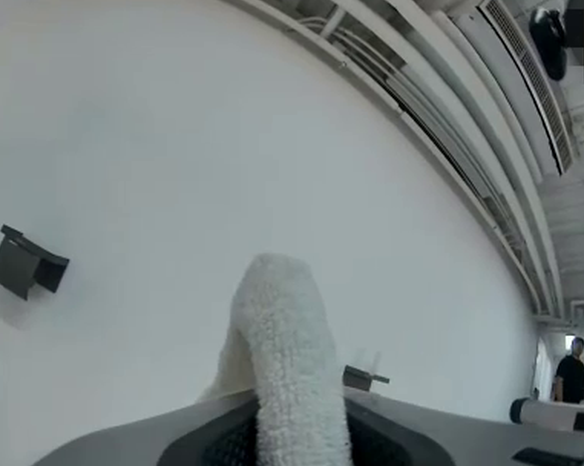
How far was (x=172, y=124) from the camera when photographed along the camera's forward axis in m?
0.803

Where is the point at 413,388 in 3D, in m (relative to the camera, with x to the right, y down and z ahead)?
(0.673, 0.831, 0.994)

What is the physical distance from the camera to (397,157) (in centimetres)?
139.4

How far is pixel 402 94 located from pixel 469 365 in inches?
80.22

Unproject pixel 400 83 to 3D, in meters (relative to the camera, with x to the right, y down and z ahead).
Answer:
(0.692, -1.001, 1.347)

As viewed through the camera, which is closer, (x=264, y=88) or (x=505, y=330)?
(x=264, y=88)

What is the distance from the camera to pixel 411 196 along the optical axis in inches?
53.37

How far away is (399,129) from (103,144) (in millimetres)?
1661

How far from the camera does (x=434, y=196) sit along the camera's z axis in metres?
1.502

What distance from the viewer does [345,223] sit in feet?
3.432

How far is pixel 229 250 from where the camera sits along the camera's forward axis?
0.783 m

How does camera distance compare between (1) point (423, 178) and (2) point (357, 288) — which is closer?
(2) point (357, 288)

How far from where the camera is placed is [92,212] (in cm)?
61.5

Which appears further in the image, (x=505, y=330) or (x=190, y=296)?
(x=505, y=330)

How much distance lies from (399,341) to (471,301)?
97.0cm

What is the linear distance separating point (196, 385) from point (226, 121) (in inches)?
38.68

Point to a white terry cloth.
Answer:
(288, 391)

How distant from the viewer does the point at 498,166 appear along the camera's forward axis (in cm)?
134.7
